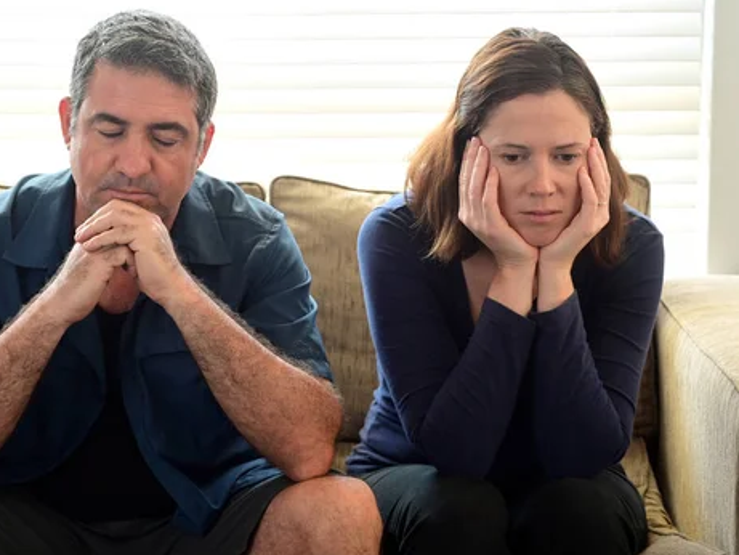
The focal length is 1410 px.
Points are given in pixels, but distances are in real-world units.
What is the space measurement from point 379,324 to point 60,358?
0.47 m

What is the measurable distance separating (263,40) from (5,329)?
3.94 ft

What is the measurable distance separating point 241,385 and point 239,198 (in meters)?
0.39

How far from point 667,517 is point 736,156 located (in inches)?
35.2

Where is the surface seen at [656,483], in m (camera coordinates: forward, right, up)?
(2.47, 0.50, -0.36)

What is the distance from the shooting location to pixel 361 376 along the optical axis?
101 inches

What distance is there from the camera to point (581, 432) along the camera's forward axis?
1.98m

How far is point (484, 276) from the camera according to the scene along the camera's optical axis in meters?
2.15

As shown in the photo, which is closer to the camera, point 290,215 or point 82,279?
point 82,279

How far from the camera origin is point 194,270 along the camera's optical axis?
6.85 feet

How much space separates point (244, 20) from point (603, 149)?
1067 millimetres

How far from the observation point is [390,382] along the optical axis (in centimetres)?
204

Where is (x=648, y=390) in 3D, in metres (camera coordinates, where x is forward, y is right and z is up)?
(2.54, 0.50, -0.20)

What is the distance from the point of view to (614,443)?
2.00m

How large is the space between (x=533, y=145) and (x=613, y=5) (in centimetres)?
107

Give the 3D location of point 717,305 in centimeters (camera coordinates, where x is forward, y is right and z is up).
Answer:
(245, 60, -5)

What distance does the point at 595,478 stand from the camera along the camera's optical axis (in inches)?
78.3

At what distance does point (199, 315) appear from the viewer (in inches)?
75.5

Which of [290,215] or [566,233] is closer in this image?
[566,233]

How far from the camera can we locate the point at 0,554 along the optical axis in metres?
1.86

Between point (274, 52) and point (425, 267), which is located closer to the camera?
point (425, 267)
